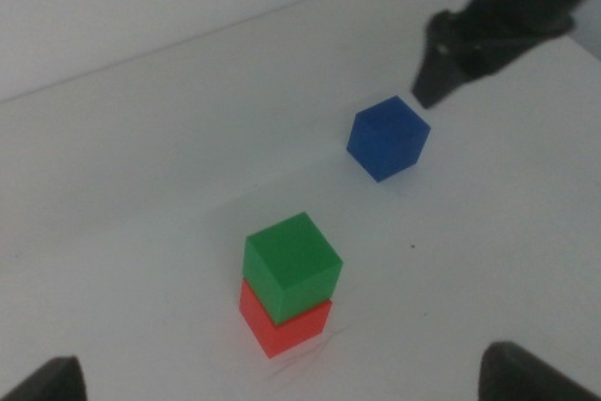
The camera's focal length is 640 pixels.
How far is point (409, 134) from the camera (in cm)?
59.0
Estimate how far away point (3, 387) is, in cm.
48.2
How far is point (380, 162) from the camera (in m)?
0.61
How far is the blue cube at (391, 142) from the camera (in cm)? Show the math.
True size ≈ 7.3 cm
Opposite edges: (361, 112), (413, 164)
Size in the image = sqrt((413 - 361)^2 + (164 - 112)^2) = 74 px
Depth = focal length * true size / size in the image = 640 * 7.3 / 74 = 63.1 cm
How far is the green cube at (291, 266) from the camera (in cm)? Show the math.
True size ≈ 6.6 cm
Opposite edges: (267, 229), (316, 304)
Size in the image = sqrt((316 - 267)^2 + (304 - 229)^2) = 90 px
Depth = focal length * true size / size in the image = 640 * 6.6 / 90 = 46.9 cm
